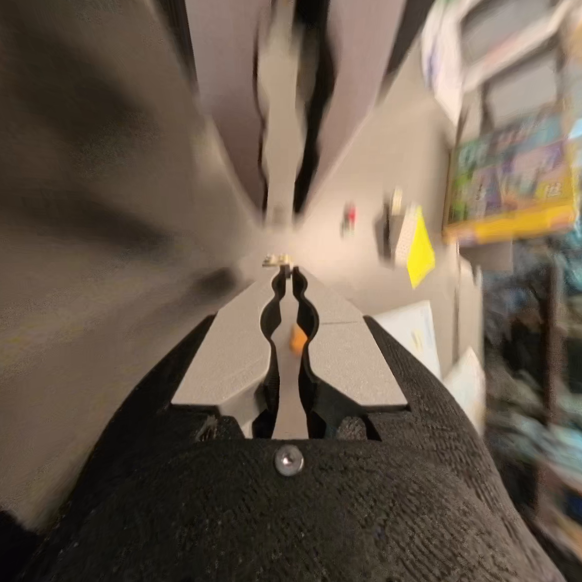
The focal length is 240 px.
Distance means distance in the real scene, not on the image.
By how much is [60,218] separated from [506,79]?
2125 millimetres

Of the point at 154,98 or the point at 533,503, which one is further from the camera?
the point at 533,503

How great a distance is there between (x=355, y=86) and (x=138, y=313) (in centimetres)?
13.2

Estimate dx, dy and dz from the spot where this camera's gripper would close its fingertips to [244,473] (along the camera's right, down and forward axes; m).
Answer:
(-0.009, 0.050, -0.105)

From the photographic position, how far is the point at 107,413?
109mm

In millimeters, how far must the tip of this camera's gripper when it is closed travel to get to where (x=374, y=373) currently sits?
93

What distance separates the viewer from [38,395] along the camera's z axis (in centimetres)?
9.5

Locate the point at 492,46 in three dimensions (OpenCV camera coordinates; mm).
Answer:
(1735, -2106, 2106)

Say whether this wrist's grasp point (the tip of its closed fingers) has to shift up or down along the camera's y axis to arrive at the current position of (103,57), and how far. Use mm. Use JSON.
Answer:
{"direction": "up", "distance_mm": 98}

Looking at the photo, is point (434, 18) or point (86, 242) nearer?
point (86, 242)

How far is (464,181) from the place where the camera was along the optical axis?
0.397 meters

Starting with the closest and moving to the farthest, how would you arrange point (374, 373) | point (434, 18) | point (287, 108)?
1. point (374, 373)
2. point (287, 108)
3. point (434, 18)

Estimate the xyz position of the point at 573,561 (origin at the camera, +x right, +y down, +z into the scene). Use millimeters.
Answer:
(1353, 1296, 1171)

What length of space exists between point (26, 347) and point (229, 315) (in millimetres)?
79

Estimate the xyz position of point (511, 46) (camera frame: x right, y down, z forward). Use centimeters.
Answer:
(34.3, -38.0, 38.0)

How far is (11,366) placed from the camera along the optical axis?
3.59 inches

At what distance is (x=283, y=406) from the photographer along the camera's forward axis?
0.572 ft

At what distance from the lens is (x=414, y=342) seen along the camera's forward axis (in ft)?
1.023

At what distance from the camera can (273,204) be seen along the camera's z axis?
6.95 inches

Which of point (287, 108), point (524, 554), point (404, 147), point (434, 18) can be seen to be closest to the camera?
point (524, 554)

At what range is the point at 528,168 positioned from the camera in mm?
336

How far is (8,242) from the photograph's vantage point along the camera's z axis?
3.64 inches

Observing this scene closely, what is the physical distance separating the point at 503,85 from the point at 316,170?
3.783 metres

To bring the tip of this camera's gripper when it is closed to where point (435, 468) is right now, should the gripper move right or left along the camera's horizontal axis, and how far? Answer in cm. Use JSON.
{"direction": "right", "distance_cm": 3.0}

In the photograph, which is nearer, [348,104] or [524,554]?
[524,554]

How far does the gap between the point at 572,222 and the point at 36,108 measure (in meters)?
0.514

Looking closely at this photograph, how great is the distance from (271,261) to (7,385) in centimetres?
12.2
